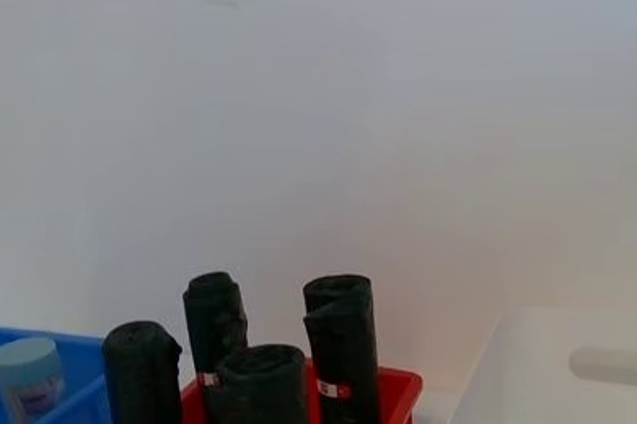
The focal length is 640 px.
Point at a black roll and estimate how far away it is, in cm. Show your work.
Position in the image: (339, 302)
Opposite edges: (318, 383), (376, 378)
Apparent span = √((376 - 318)² + (383 - 378)²) = 58 px
Physical span ≈ 4.1 cm
Distance from the camera = focal length · physical span / apparent span = 640 · 4.1 / 58 = 45.2 cm
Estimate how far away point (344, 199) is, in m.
0.576
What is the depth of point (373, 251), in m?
0.587
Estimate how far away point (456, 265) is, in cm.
56.9
